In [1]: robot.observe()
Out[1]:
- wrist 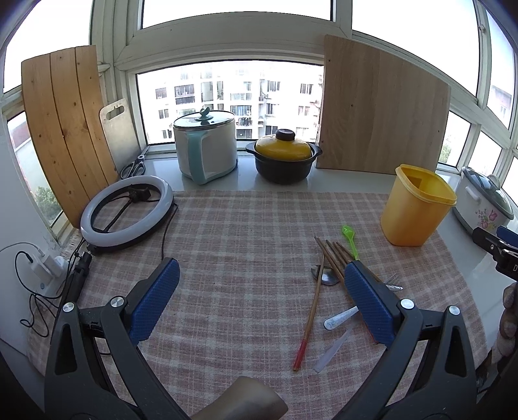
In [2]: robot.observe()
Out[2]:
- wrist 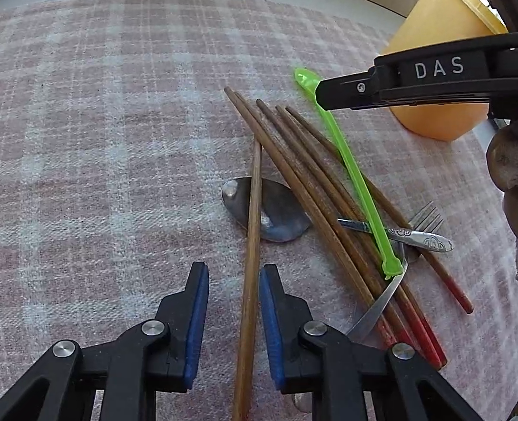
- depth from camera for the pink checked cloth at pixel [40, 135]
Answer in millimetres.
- 126 millimetres
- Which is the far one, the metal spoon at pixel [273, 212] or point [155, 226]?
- the metal spoon at pixel [273, 212]
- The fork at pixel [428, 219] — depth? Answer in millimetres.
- 211 millimetres
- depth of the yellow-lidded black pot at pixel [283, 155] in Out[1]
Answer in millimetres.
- 458 millimetres
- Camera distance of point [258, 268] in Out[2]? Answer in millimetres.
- 141 millimetres
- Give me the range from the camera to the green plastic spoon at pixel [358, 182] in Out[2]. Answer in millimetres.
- 176 millimetres
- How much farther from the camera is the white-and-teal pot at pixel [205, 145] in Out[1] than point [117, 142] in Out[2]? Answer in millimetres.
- 286 millimetres
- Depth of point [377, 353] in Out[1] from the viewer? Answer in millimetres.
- 190 millimetres
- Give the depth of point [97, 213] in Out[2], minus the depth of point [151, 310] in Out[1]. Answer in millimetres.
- 55 millimetres
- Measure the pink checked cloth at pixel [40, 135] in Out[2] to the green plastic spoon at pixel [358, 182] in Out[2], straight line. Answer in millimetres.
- 190 millimetres
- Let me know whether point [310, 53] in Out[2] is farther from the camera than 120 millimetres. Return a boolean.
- true
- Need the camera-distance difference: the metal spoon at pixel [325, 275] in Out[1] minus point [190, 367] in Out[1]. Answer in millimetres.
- 117 millimetres
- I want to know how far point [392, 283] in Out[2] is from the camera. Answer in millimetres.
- 153 millimetres
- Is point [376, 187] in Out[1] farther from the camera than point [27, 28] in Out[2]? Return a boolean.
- true
